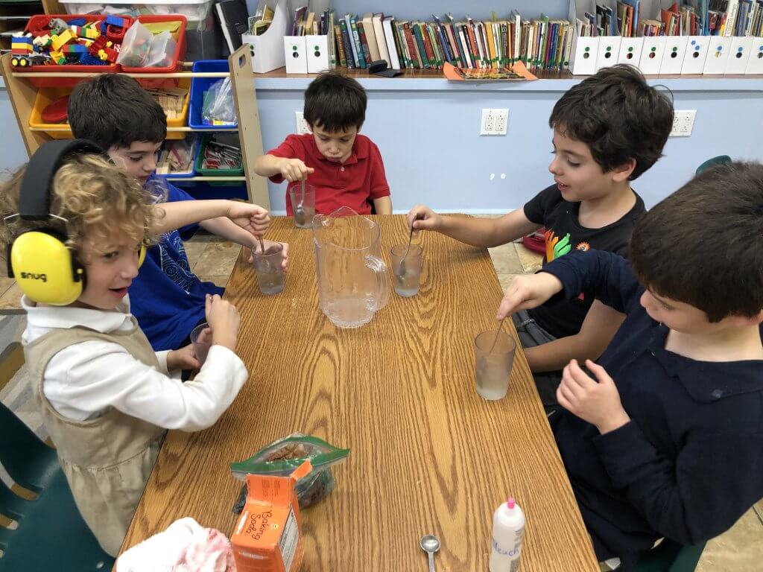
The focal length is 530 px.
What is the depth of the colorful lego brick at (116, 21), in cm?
277.1
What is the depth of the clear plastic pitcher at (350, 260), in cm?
139.9
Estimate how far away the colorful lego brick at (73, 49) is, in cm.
274.6
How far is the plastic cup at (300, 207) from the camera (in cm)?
172.2
